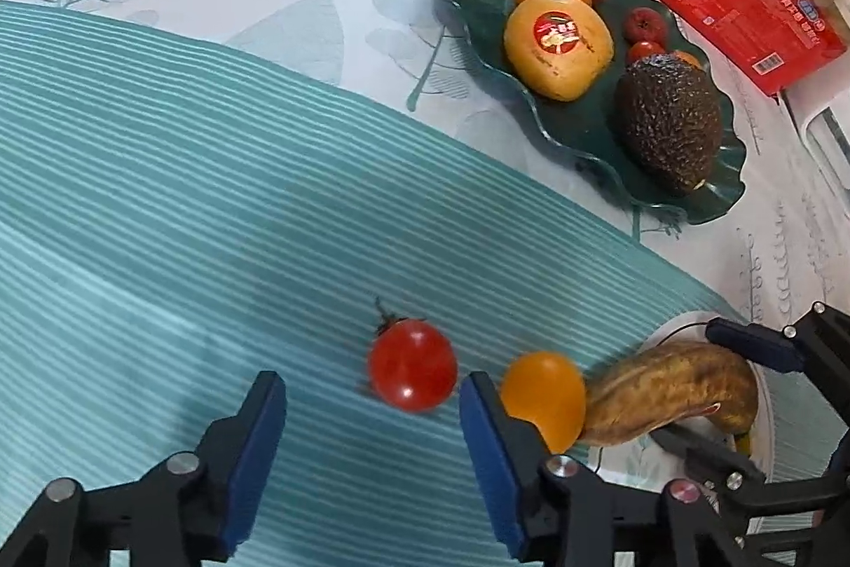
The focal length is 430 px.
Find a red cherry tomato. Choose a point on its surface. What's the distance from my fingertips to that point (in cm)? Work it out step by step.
Where the fingertips would meet: pixel (366, 386), depth ≈ 13.1 cm
Red cherry tomato: pixel (412, 365), depth ≈ 12.2 cm
Ahead = object depth − fingertip depth = 12.2 − 13.1 = -0.9 cm
Right of the fingertips ≈ 1.3 cm
Down from the fingertips ≈ -0.8 cm
Distance = √(ahead² + right² + down²) = √((-0.9)² + 1.3² + (-0.8)²) = 1.8 cm
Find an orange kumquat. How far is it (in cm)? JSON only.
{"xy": [545, 399], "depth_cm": 12.4}
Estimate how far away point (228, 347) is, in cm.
13.4
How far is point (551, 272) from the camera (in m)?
0.168
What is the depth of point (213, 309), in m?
0.136
